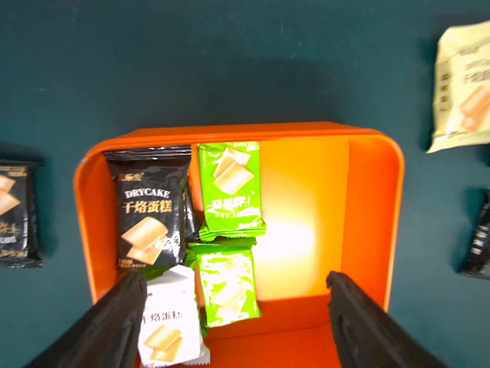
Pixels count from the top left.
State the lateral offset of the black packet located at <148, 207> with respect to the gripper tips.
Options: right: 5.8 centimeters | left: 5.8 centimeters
left: 5.8 centimeters
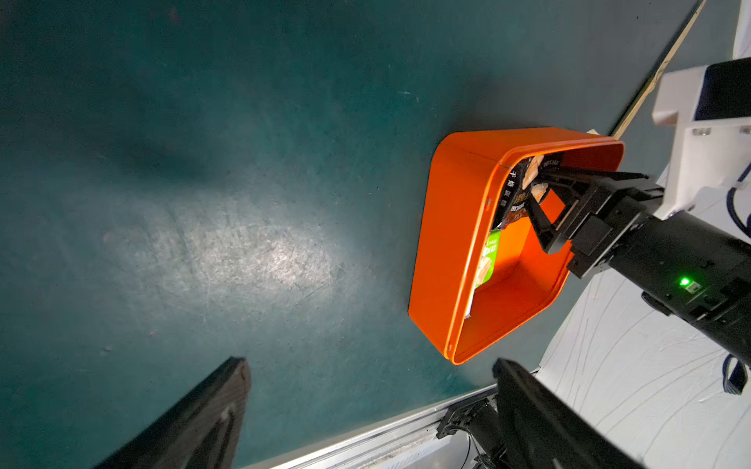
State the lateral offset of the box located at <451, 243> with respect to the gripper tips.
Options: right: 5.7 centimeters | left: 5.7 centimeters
right: 5.7 centimeters
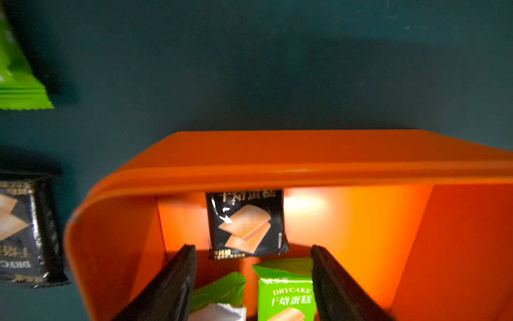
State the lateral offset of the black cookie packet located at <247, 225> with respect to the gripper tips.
left: 0.4 centimeters
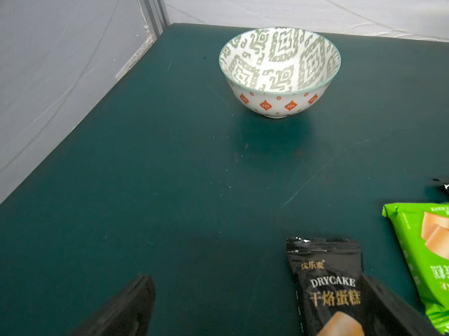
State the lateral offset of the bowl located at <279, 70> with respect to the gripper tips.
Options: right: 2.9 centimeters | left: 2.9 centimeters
right: 2.9 centimeters
